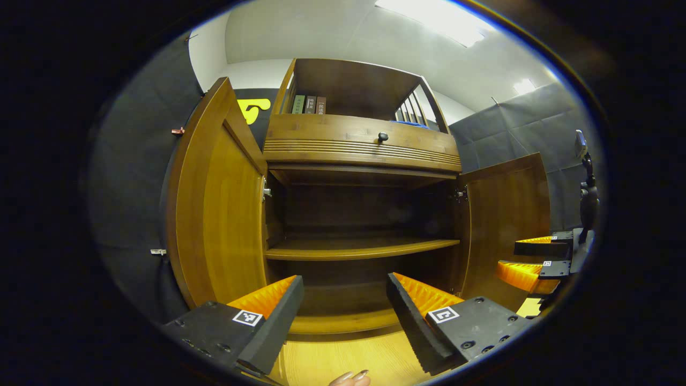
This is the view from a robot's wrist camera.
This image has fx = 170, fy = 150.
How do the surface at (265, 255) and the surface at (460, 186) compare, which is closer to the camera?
The surface at (265, 255).
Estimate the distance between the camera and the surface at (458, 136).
43.7 inches.
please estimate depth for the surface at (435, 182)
20.2 inches.
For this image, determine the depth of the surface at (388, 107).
32.7 inches.
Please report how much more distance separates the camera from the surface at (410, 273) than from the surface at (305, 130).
11.5 inches.
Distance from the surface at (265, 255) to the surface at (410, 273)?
25.2 inches.
